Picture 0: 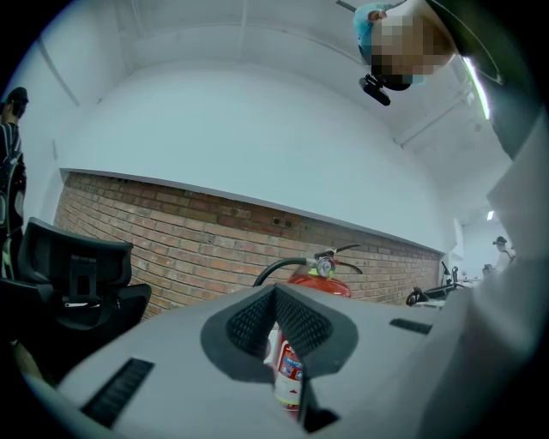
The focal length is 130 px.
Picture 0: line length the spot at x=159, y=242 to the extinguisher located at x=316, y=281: 79.7 centimetres
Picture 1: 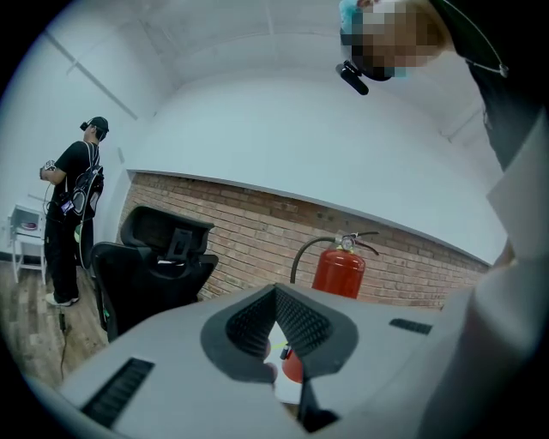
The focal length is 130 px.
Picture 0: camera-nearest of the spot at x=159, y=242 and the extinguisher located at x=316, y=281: The extinguisher located at x=316, y=281
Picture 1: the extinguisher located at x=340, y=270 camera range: 28.3 centimetres
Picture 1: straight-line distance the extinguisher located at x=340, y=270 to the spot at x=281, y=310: 25.0 centimetres
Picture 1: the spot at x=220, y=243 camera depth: 88.4 centimetres
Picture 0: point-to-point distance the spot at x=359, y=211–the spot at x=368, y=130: 98.7 centimetres
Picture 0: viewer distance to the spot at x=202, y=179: 56.1 centimetres
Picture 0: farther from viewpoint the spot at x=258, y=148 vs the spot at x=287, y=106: The spot at x=287, y=106
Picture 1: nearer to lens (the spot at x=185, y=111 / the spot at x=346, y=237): The spot at x=346, y=237
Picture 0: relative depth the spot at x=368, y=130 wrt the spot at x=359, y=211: 25.1 centimetres
